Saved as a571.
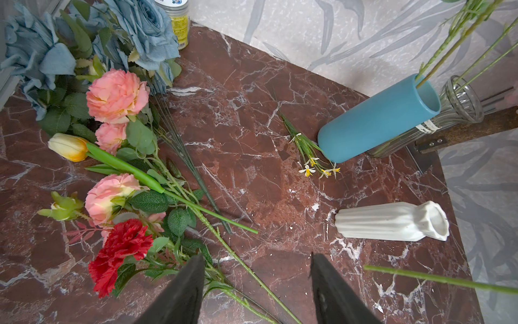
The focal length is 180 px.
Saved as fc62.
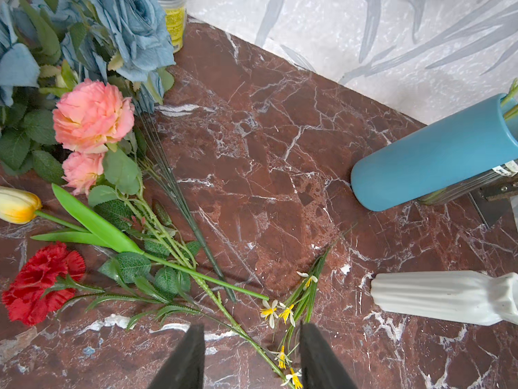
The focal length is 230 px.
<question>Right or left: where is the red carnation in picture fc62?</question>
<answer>left</answer>
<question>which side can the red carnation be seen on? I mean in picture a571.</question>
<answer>left</answer>
